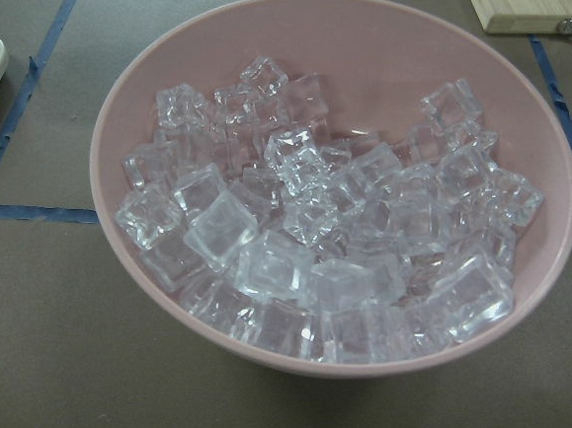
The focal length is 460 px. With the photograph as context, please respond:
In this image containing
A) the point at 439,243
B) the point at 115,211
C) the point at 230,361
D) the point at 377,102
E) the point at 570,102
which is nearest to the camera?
the point at 115,211

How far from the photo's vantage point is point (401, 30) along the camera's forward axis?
253 mm

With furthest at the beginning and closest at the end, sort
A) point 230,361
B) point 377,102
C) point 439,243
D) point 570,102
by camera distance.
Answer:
point 570,102
point 377,102
point 230,361
point 439,243

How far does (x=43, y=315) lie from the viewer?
250mm

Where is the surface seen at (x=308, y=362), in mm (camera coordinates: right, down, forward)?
(7, 49, 149)

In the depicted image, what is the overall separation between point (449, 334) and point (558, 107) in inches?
10.44

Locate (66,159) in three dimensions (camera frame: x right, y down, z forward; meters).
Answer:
(-0.146, -0.036, 0.307)

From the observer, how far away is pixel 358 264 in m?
0.208

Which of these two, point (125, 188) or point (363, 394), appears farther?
point (363, 394)

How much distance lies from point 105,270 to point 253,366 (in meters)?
0.102

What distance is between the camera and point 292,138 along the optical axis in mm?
251

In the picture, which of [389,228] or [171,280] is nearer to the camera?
[171,280]

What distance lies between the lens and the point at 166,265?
185mm

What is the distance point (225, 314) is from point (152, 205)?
0.056 metres

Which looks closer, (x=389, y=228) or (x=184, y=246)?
(x=184, y=246)

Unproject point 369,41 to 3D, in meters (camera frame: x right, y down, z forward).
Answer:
(0.047, -0.097, 0.261)

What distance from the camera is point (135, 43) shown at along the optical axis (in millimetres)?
372

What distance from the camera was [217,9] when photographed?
237 mm

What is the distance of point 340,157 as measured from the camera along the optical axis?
255mm

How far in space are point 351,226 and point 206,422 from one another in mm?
120

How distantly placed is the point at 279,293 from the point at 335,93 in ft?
0.481

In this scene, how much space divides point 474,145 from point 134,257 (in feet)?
0.550

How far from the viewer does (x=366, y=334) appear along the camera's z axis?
0.175m
